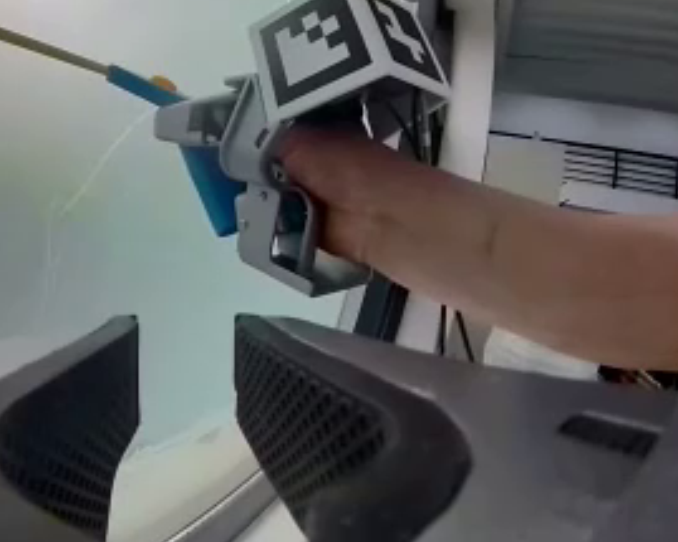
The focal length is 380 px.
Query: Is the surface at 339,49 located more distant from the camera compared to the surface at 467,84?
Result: no
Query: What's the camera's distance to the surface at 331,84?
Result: Depth: 16.5 centimetres.
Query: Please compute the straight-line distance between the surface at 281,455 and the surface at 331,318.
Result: About 116.4 centimetres.
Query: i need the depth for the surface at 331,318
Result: 126.0 centimetres or so.
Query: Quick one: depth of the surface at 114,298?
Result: Estimated at 36.1 centimetres.
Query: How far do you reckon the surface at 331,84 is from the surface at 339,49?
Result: About 1.8 centimetres, straight-line.
